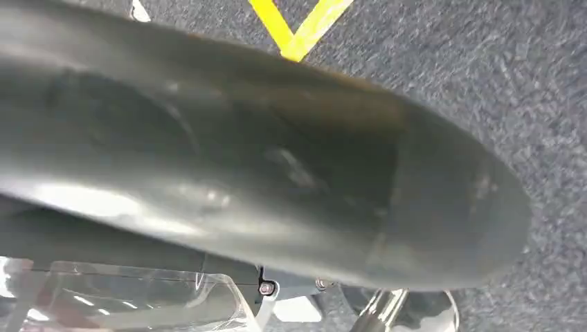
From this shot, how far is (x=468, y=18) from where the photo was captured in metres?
0.44

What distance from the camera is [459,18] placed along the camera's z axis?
0.45 metres
